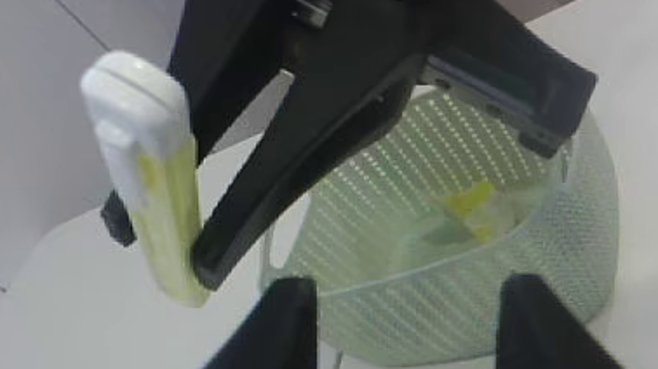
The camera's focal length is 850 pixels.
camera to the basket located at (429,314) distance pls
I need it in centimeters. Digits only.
45.9
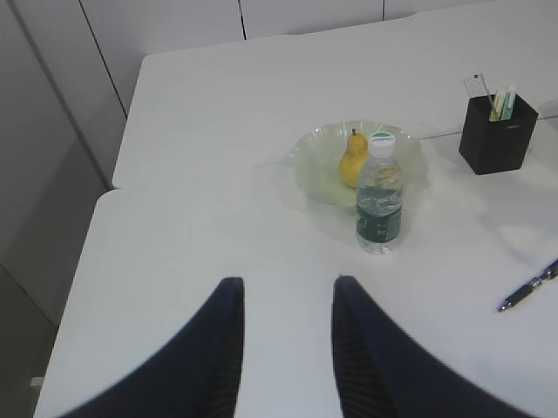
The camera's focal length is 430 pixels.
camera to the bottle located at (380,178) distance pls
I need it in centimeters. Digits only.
52.4
